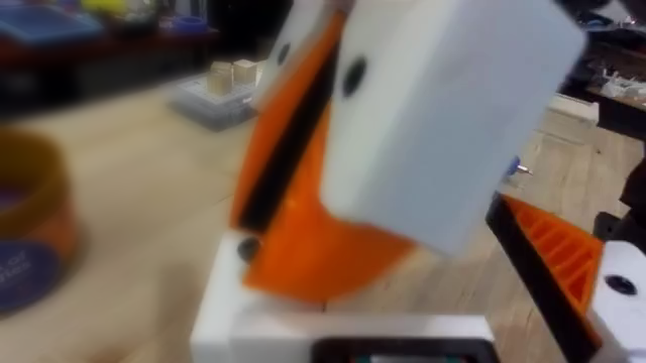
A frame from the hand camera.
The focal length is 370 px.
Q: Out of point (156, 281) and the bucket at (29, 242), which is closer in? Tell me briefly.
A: Closer: the bucket at (29, 242)
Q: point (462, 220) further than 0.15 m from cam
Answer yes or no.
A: No.
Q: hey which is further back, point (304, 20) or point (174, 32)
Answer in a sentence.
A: That's point (174, 32).
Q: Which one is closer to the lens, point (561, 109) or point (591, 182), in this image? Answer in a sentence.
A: Pretty sure it's point (591, 182).
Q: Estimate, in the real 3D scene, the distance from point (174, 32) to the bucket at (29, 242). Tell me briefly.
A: approx 1.155 m
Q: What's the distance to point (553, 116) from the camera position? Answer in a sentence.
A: It's roughly 0.749 m from the lens.
